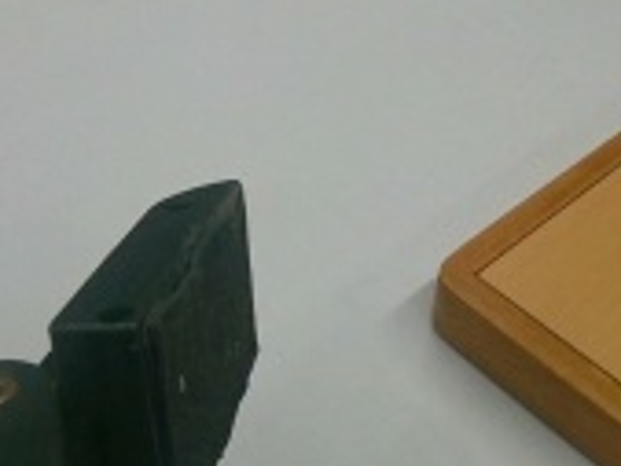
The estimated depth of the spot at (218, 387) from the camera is 9.2 cm.
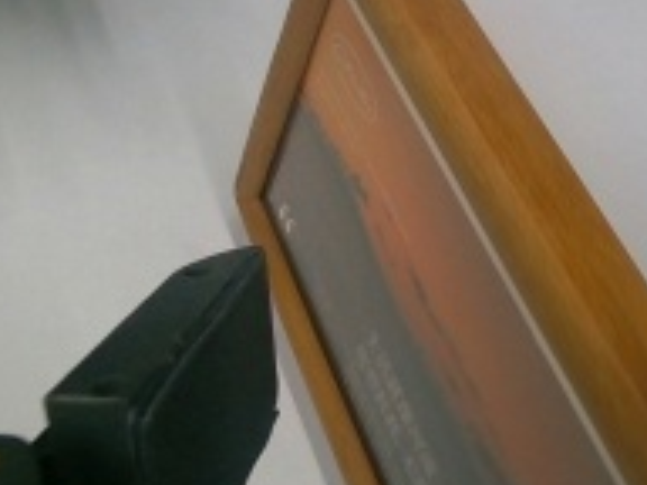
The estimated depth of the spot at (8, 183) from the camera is 29.8 cm.
